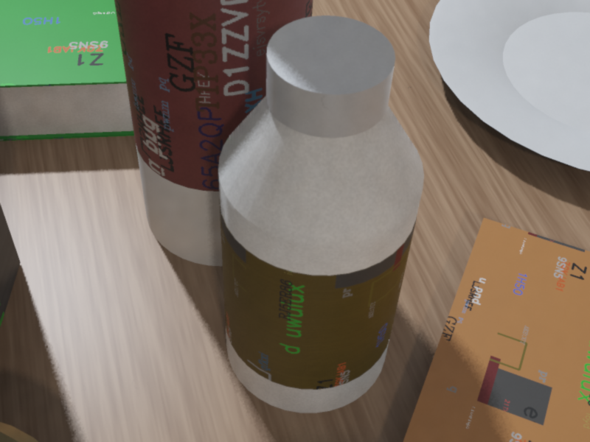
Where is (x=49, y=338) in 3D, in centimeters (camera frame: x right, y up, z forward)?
(-8.3, -4.0, 27.9)

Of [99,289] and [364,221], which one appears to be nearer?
[364,221]

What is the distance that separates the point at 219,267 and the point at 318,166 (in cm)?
11.6

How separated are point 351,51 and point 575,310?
0.137 metres

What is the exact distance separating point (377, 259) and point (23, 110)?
0.614ft

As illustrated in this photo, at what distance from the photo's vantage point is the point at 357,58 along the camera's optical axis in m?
0.190

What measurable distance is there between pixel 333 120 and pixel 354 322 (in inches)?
2.64

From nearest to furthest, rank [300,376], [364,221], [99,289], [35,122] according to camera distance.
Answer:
[364,221] < [300,376] < [99,289] < [35,122]

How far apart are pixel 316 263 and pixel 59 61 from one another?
178mm

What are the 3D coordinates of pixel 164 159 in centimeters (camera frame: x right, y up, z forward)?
(-4.3, 2.0, 26.8)

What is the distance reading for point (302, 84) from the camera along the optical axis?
7.22 inches

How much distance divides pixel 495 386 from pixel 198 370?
0.315 feet

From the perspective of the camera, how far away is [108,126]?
1.130 ft

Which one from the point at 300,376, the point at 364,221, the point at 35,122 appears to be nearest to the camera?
the point at 364,221

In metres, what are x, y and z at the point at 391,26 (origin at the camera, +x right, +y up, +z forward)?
(0.048, 0.096, 0.406)

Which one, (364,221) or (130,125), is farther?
(130,125)

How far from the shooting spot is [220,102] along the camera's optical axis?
24.4cm

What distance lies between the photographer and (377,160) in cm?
19.9

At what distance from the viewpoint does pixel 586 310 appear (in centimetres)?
27.7

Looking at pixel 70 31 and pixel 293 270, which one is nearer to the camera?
pixel 293 270

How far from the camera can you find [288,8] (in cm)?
23.1

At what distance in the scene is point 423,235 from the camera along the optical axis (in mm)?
316

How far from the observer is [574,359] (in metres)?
0.264
